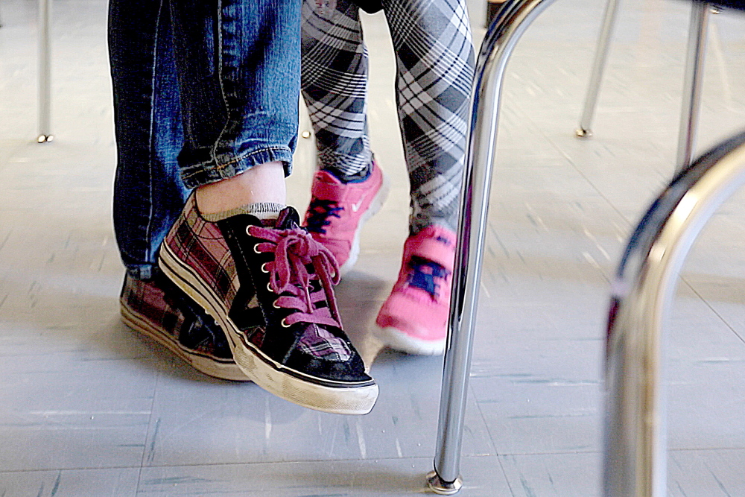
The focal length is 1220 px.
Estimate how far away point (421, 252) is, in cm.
128.1
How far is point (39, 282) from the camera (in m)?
1.378
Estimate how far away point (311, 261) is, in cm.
111.2
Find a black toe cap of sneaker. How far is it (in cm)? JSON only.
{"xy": [330, 368], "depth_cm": 104.5}
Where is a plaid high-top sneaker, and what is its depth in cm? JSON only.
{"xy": [272, 305], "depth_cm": 107.9}
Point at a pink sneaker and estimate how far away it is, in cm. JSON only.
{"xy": [420, 294], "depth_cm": 124.7}
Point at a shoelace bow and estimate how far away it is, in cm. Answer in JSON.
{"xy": [298, 273], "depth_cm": 109.1}
